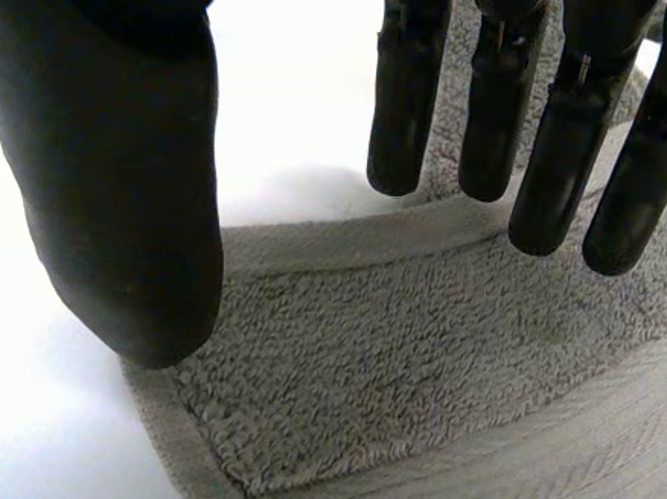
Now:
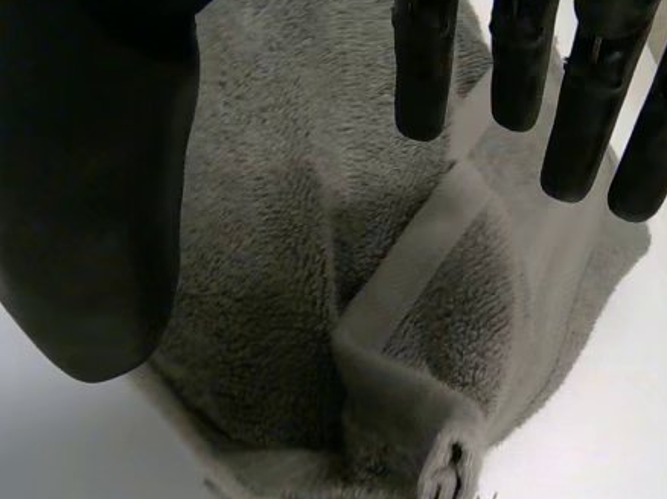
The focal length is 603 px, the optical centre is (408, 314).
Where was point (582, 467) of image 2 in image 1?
out of view
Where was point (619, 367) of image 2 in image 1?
out of view
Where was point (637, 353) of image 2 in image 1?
out of view
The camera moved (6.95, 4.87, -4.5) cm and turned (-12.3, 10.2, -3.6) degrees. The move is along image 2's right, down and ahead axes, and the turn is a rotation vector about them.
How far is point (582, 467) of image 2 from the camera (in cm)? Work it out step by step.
Same point in image 1: out of view, so can't triangulate
Depth ≈ 28.2 cm
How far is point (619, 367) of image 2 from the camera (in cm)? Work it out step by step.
Same point in image 1: out of view, so can't triangulate
Depth ≈ 34.4 cm
